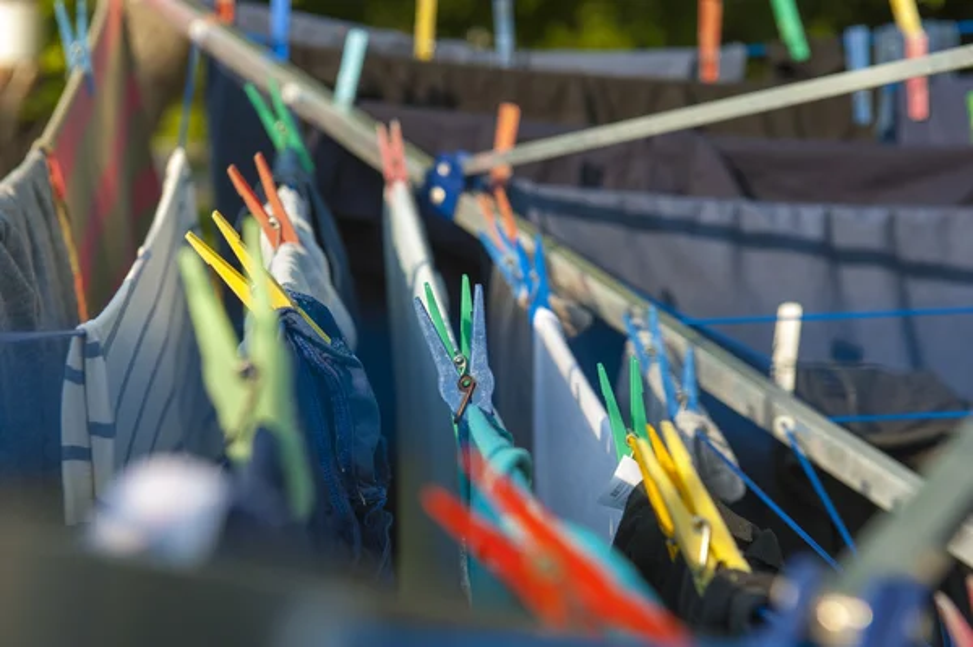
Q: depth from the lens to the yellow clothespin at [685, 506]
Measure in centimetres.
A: Roughly 66.7 cm.
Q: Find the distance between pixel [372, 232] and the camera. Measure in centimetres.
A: Roughly 115.4 cm.
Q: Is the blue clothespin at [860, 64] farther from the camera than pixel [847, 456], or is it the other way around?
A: The blue clothespin at [860, 64].
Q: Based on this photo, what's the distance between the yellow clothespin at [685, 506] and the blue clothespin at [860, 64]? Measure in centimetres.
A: Roughly 80.1 cm.
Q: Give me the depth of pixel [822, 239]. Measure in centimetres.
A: Roughly 107.8 cm.
